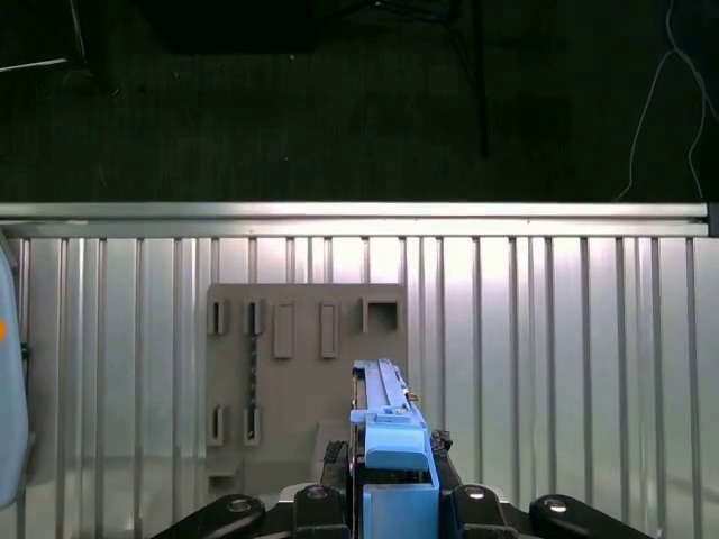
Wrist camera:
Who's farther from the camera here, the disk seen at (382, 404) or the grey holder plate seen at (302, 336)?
the grey holder plate

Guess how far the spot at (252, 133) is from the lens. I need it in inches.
around 51.2in

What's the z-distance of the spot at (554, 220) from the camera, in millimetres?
around 481mm

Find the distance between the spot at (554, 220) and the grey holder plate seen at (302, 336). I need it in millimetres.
around 297mm

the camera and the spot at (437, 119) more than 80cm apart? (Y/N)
Y

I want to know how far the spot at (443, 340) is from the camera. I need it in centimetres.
around 47.3cm

